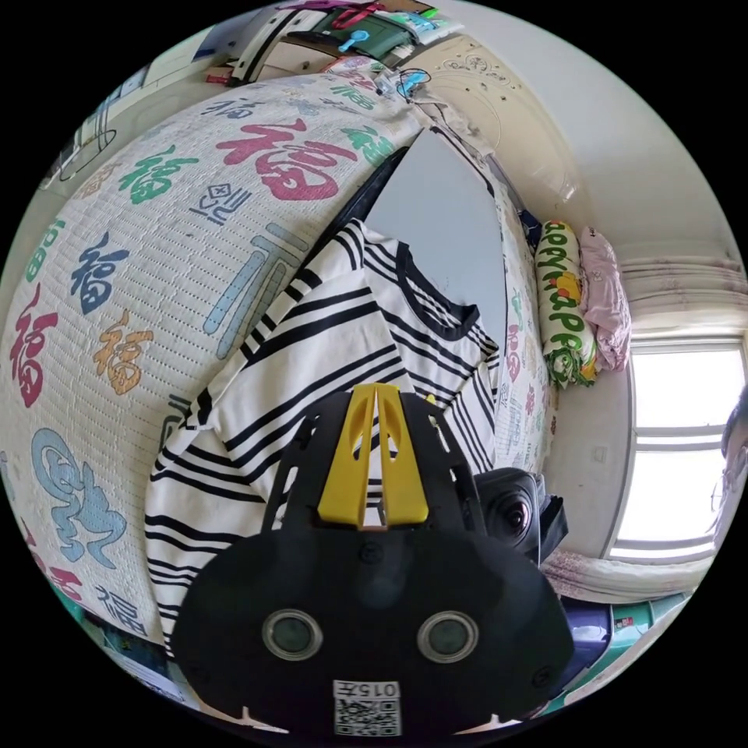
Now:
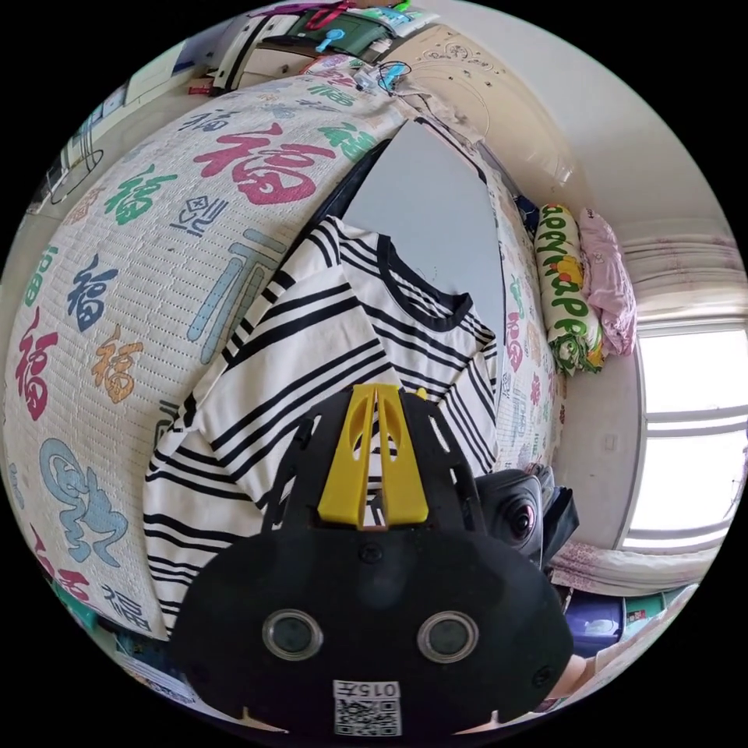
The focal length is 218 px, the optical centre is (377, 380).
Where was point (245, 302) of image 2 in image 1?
[266, 298]
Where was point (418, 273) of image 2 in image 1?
[432, 283]
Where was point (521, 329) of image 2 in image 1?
[520, 341]
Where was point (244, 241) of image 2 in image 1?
[266, 235]
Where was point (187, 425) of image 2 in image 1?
[201, 422]
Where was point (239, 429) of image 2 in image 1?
[256, 429]
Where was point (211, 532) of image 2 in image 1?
[219, 534]
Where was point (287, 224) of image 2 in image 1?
[310, 223]
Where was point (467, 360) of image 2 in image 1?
[472, 369]
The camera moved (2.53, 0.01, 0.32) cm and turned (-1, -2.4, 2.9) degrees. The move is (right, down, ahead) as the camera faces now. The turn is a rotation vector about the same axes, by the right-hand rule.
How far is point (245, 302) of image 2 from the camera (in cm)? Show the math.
In image 1: (266, 298)
Lens distortion: too large to triangulate
Depth by eye ≈ 17.0 cm
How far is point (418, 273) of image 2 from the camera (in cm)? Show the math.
In image 1: (432, 283)
Lens distortion: too large to triangulate
Depth by eye ≈ 28.0 cm
